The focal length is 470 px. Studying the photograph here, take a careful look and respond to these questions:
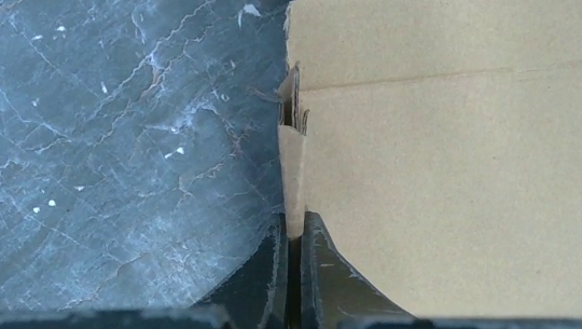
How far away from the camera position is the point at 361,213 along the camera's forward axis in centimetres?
19.5

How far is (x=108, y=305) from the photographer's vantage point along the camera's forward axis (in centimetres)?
21.1

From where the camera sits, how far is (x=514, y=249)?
0.21 m

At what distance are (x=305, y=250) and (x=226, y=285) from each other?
0.086 feet

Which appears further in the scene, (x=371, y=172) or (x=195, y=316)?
(x=371, y=172)

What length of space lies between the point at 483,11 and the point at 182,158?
0.472 feet

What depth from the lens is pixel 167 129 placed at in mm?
213

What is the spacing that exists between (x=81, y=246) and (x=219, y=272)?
62mm

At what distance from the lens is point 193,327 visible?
0.03m

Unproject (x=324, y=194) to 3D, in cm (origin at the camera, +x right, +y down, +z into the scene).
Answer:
(1.4, 1.2, 19.0)

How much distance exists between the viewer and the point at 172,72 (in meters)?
0.21

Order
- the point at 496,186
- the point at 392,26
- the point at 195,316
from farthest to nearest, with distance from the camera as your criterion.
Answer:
the point at 496,186 → the point at 392,26 → the point at 195,316

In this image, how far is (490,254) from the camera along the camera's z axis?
0.689 feet

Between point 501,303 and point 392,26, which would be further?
point 501,303

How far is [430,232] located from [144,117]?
137 mm

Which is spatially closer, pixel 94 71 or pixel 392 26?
pixel 392 26

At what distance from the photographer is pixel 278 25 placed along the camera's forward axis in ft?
0.71

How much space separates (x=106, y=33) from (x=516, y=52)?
0.18m

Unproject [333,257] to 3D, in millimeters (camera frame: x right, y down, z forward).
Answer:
(10, 21, 104)

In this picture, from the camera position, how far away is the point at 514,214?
0.21 meters

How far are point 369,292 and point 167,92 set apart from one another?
15.6 cm

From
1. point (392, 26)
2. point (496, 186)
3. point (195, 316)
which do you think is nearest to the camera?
point (195, 316)

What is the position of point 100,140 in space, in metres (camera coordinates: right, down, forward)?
(-0.085, -0.011, 0.210)
